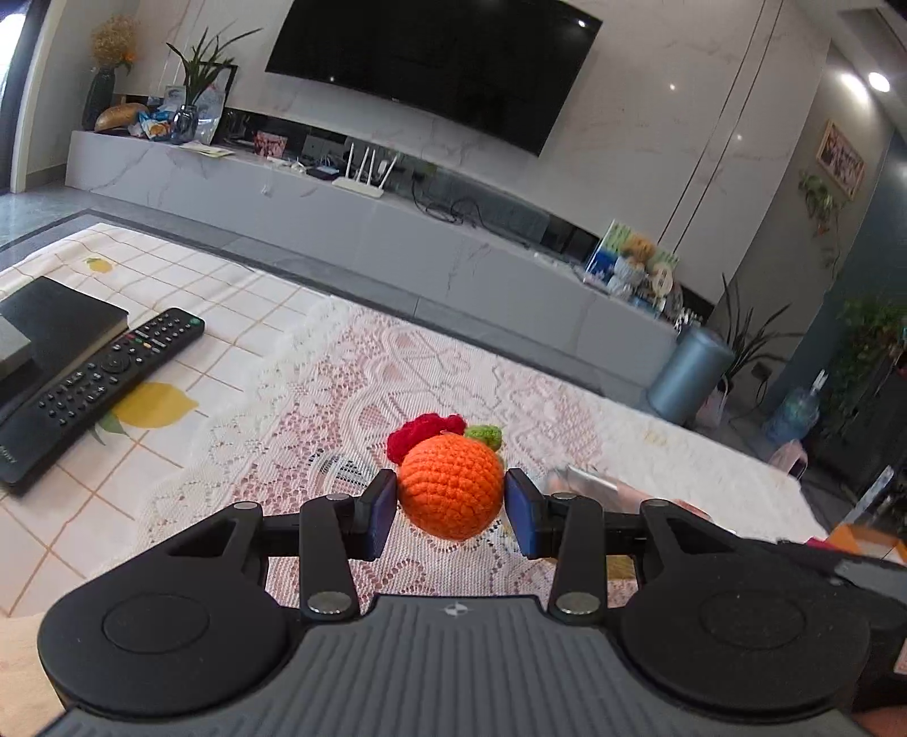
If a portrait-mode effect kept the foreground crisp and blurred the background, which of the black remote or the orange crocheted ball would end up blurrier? The black remote
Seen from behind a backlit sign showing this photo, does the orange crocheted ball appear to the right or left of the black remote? Left
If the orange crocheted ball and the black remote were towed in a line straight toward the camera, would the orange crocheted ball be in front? Yes
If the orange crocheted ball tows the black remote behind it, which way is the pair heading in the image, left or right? Right
